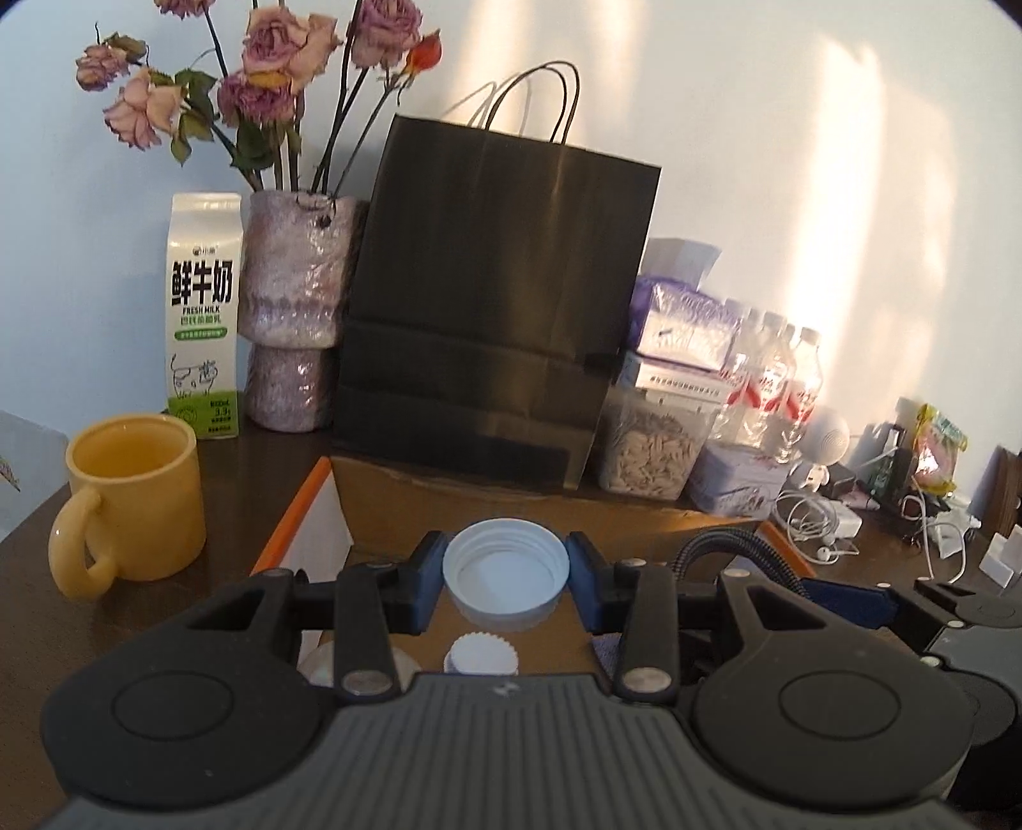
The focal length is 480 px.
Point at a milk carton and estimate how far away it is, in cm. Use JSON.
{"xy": [205, 313], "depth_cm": 35.5}
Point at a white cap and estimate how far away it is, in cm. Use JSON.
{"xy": [506, 575], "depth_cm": 13.4}
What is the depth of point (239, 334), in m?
0.412
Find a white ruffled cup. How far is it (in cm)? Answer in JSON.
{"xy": [481, 653], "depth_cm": 23.6}
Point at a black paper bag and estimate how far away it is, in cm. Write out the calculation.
Pixel: (499, 307)
Edge pixels: (351, 277), (626, 333)
Size in pixels = √((626 - 351)² + (333 - 277)²) = 281 px
Real size ≈ 25.8 cm
Distance = focal length × real size / size in pixels = 480 × 25.8 / 281 = 44.1 cm
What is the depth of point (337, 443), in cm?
45.8
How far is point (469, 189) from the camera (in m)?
0.389
